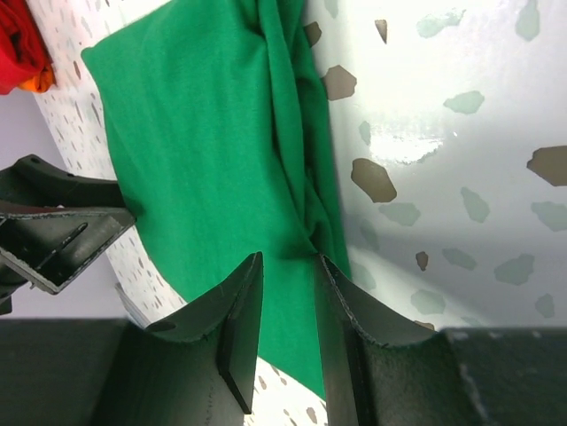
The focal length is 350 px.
From the surface at (x=412, y=273) to the surface at (x=470, y=26) it is 8.7 cm.
Comparing how far the surface at (x=502, y=26) and the surface at (x=499, y=311) are from the camera, the farther is the surface at (x=499, y=311).
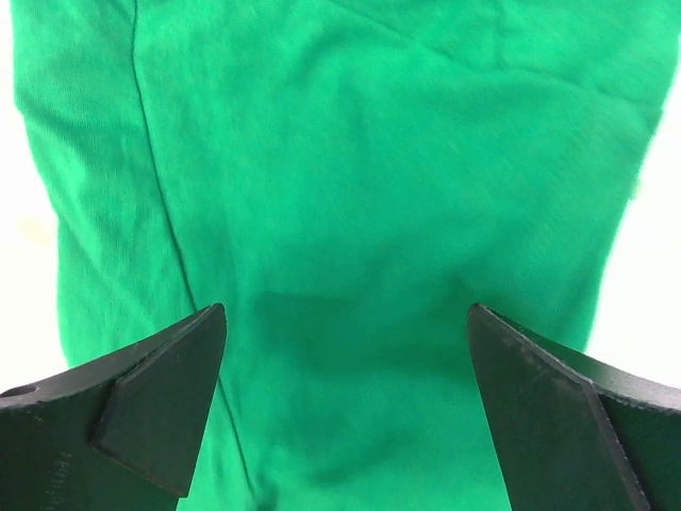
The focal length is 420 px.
From the surface at (x=634, y=286) to the surface at (x=152, y=247) it is 18.7 cm.
Comparing how far the surface at (x=20, y=277) and the surface at (x=469, y=217) are from the camera, the farther is the surface at (x=20, y=277).
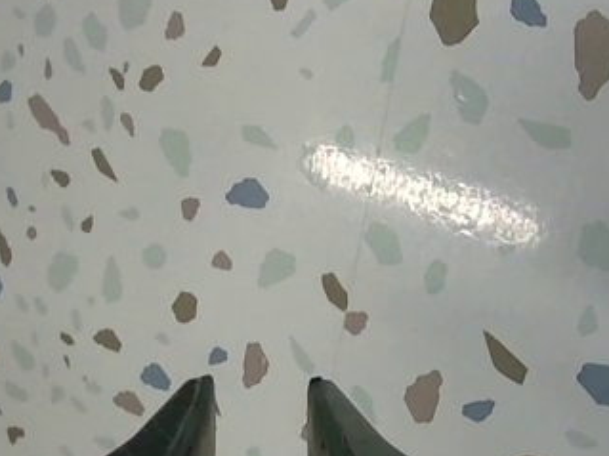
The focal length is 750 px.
From the surface at (x=533, y=241) to the surface at (x=167, y=144) it is 14.4 cm.
Comparing how far the surface at (x=289, y=350) and the surface at (x=522, y=397) are from the camera, the farther is the surface at (x=289, y=350).
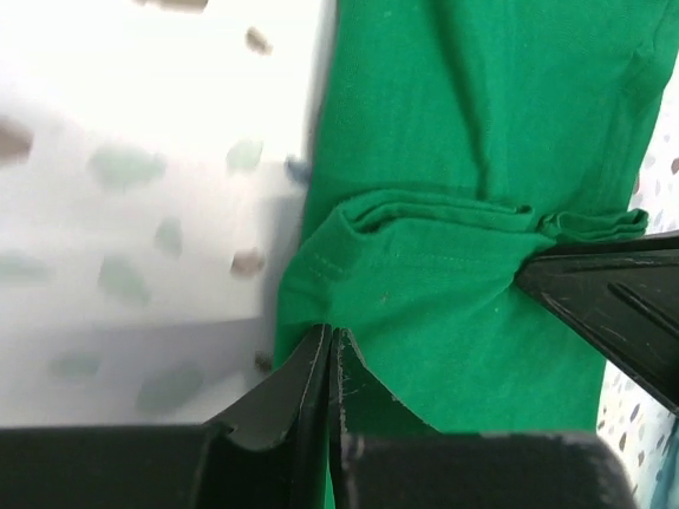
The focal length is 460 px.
From the surface at (x=24, y=115) to the surface at (x=404, y=364) it is 13.9 cm.
Comparing how far the surface at (x=24, y=115) and the surface at (x=239, y=307) are from the camera, the farther is the surface at (x=239, y=307).
